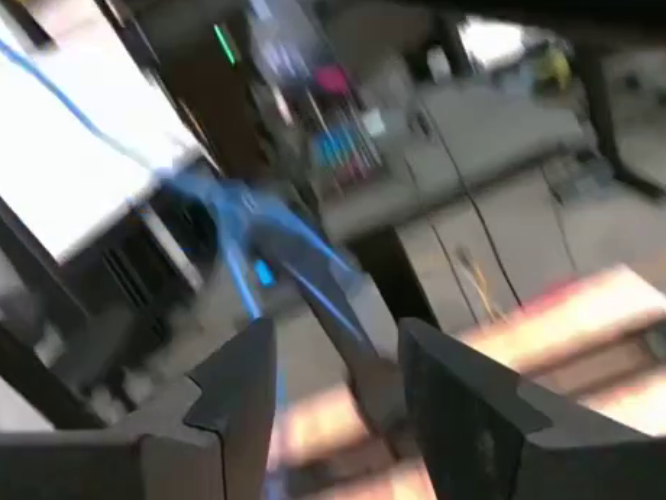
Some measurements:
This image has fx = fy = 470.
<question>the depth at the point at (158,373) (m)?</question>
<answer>Estimated at 2.488 m.</answer>
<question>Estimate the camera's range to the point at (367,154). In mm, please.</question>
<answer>It's 1013 mm away.</answer>
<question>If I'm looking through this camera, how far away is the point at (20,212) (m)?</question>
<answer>Around 2.187 m.</answer>
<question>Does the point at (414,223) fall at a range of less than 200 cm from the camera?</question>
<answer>yes</answer>
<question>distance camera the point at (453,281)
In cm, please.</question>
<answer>Estimated at 217.2 cm.</answer>
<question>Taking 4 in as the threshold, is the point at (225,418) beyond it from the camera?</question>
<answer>no</answer>
